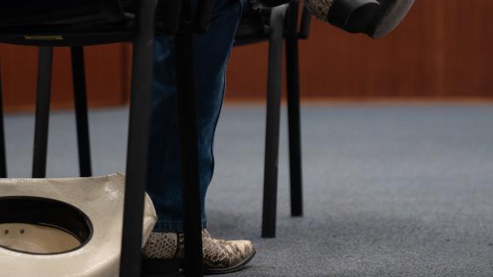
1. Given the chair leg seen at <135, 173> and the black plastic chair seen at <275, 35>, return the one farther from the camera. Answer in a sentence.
The farther one is the black plastic chair.
